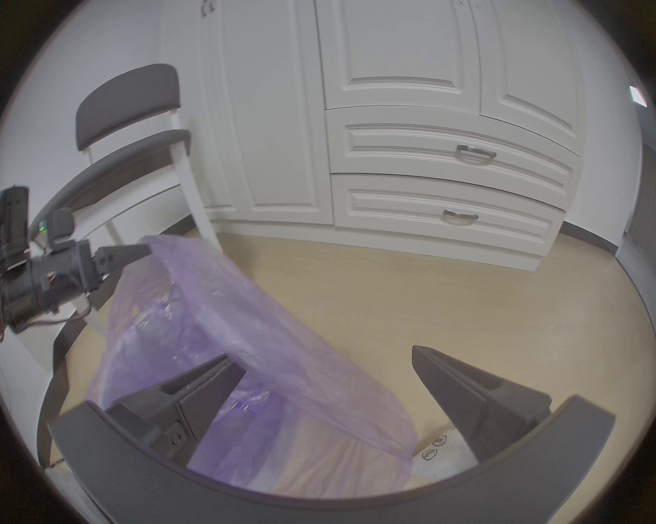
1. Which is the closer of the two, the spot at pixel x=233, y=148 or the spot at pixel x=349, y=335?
spot at pixel x=349, y=335
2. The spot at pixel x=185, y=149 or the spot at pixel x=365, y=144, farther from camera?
spot at pixel x=365, y=144
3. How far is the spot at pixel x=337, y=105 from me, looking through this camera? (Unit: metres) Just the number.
0.37
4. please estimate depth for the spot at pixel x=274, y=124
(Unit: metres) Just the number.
0.45
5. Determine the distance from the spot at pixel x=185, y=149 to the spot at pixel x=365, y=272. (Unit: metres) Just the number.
0.53
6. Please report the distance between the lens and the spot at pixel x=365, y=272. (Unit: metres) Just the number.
0.54
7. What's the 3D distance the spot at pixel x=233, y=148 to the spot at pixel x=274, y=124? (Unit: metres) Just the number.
0.20
